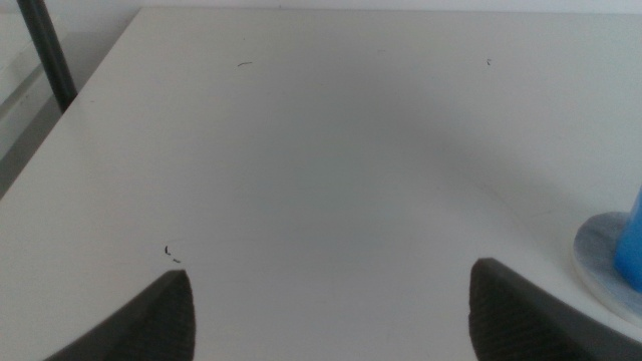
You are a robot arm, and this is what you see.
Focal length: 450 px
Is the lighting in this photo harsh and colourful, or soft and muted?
Soft and muted
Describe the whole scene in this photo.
A mostly bare, pale tabletop fills the view, with a few small dark marks on it. Two dark gripper fingers reach in from the bottom edge, and a blue object on a round, pale base is cut off at the right. A dark pole stands at the upper left, beyond the table's edge.
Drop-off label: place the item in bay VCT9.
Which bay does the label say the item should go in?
The item should go in bay VCT9.
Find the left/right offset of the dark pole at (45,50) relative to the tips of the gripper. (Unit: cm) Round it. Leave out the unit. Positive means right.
-23
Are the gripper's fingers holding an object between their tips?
No, nothing is between them.
